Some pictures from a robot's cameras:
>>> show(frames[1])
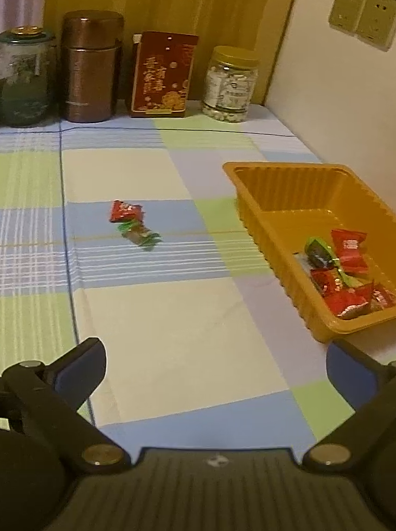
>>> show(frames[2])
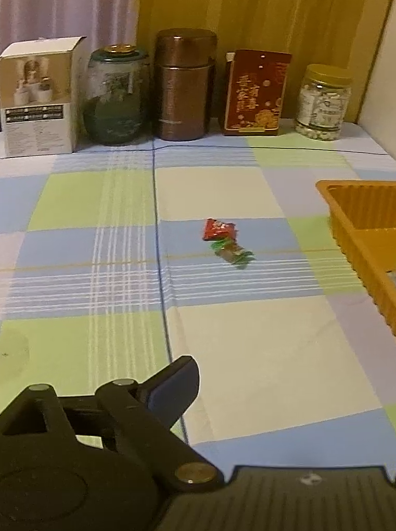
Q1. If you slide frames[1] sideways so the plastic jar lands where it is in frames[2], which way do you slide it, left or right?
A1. Right.

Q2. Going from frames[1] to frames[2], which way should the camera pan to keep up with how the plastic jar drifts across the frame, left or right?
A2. Right.

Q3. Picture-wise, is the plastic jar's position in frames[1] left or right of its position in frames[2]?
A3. Left.

